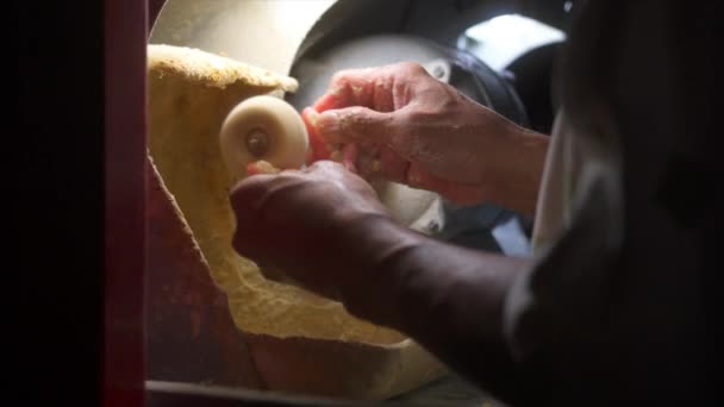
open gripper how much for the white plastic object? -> approx. 7.0 centimetres
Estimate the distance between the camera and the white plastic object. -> approx. 95.2 centimetres
